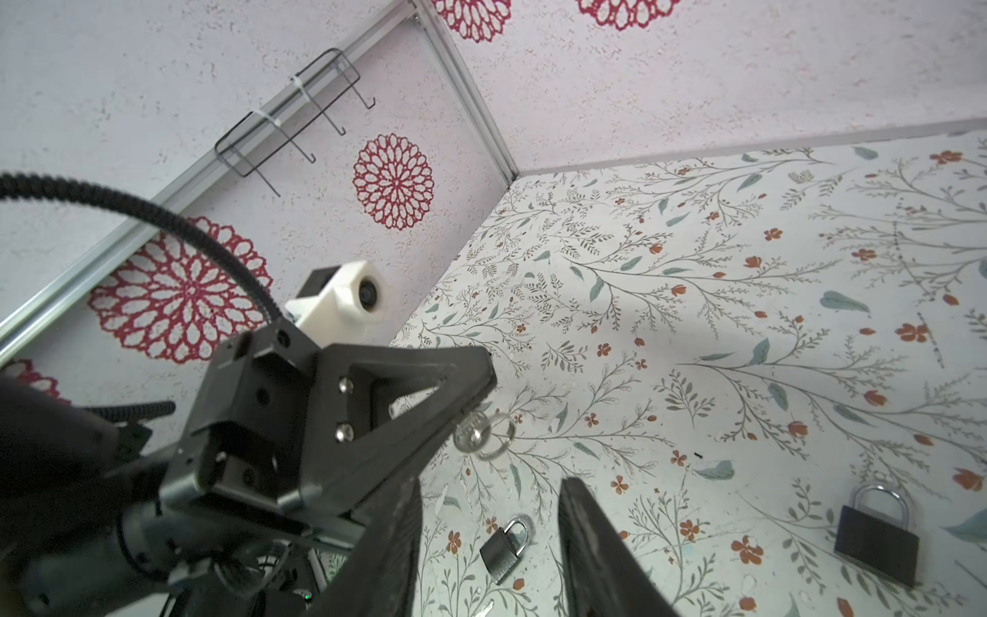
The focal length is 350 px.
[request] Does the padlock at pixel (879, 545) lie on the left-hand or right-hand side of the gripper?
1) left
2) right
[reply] 2
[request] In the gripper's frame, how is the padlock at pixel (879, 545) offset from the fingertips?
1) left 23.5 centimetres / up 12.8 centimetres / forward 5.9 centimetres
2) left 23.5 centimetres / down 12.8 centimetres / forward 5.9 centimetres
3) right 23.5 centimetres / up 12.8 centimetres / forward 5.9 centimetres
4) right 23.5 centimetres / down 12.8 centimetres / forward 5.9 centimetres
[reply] 4
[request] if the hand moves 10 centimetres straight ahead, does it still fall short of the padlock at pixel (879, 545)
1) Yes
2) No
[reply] 2
